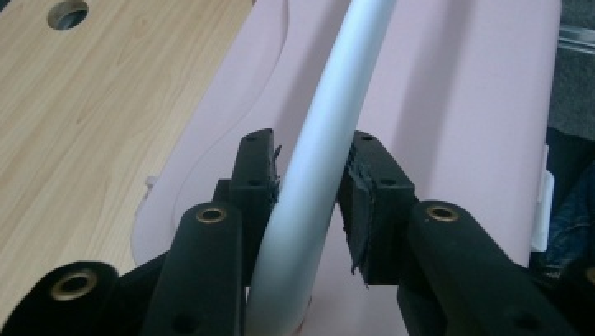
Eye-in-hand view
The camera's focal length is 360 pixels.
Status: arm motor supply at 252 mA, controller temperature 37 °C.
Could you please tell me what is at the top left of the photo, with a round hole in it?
A light wooden surface
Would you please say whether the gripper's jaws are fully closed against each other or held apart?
The gripper's jaws are held apart, with a pale bar between them.
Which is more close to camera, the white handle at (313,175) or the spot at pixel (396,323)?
The white handle at (313,175).
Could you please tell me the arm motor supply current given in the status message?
The arm motor supply current is 252 mA.
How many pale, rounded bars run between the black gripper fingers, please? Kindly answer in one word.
One
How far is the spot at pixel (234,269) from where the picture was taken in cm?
Roughly 6.3 cm.
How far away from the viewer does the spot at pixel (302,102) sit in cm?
Roughly 20.0 cm.
